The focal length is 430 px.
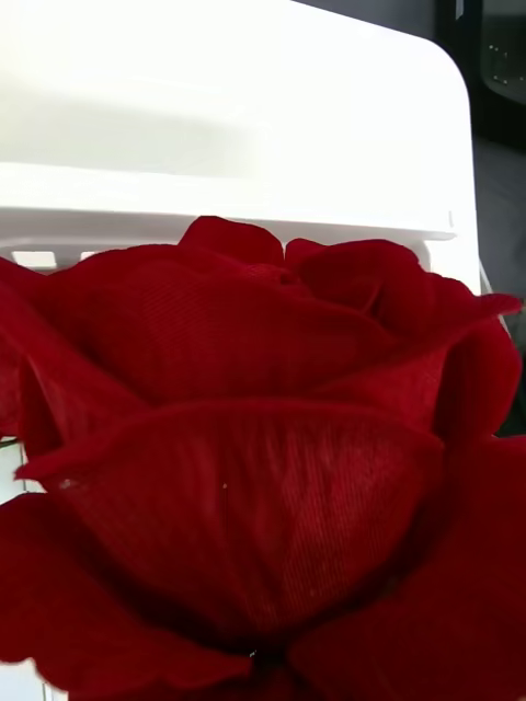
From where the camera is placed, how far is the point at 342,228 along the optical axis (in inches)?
7.21

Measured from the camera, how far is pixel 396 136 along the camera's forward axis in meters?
0.338

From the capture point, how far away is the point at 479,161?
106.7cm

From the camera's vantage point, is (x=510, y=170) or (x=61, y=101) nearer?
(x=61, y=101)

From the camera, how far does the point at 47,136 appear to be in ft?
0.793

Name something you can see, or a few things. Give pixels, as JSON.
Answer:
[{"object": "red flower", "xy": [263, 460]}]

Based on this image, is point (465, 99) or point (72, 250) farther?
point (465, 99)

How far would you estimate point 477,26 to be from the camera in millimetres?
1189

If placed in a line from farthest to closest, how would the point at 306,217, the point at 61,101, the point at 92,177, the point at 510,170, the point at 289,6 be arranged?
the point at 510,170 > the point at 289,6 > the point at 61,101 > the point at 306,217 > the point at 92,177

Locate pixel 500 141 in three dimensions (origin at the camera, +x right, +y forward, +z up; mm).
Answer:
(625, 1097, 542)

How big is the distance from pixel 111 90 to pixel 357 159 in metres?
0.177

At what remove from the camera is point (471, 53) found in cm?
120.6

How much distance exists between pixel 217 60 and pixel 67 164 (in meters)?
0.124

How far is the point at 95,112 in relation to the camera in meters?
0.252

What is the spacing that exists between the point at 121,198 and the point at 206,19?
0.213 m

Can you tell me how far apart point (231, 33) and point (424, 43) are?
0.568 ft

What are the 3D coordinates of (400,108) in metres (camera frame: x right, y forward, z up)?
(0.114, 0.340, 0.194)

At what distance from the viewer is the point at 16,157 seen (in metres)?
0.235
